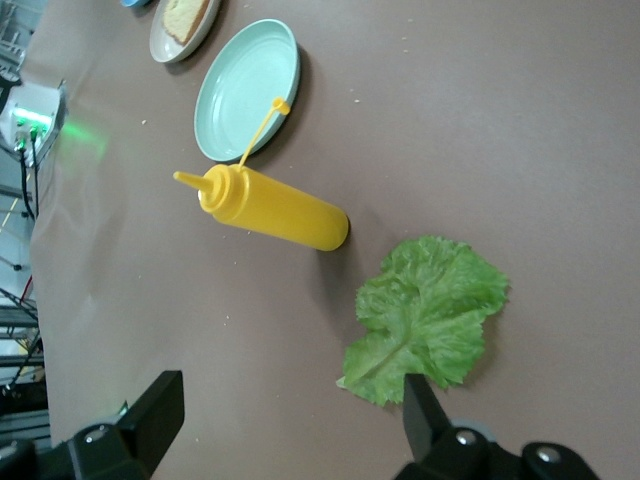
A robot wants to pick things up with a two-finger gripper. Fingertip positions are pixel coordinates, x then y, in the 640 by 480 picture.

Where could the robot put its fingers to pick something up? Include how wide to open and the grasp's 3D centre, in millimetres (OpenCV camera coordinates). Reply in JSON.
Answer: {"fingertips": [[209, 224], [218, 150]], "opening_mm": 59, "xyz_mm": [-81, -41, 289]}

